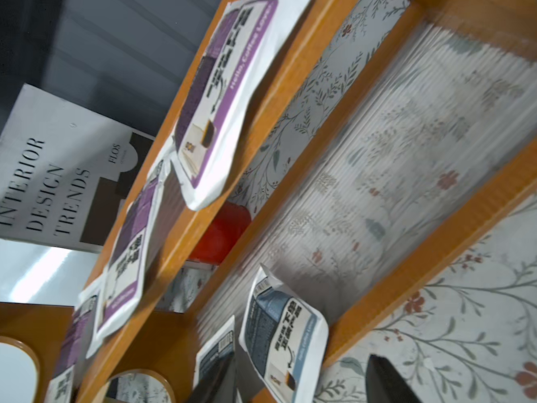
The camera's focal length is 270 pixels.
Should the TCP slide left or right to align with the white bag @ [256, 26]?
left
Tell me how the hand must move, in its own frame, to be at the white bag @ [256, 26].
0.023 m to the left, 0.105 m up, 0.080 m forward
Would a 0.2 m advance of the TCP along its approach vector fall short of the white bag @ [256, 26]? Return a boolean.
False
